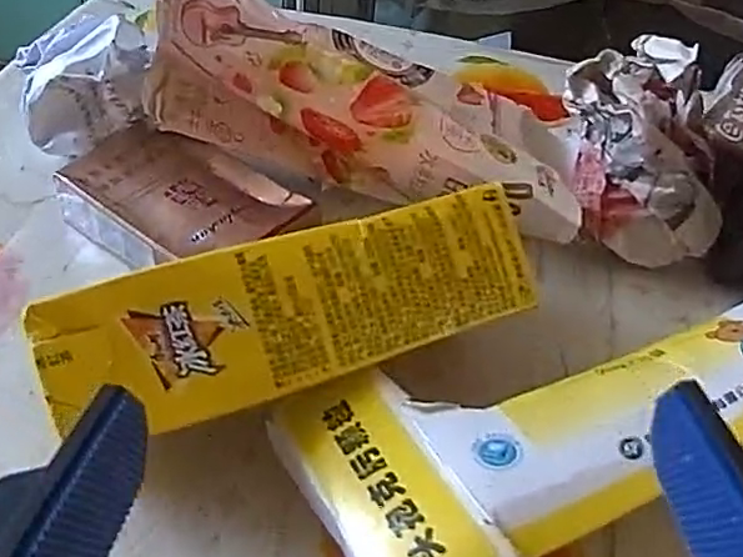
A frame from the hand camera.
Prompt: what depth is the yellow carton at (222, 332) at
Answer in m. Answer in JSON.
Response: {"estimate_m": 0.173}

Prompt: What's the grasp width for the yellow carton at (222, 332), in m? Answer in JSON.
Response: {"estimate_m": 0.036}

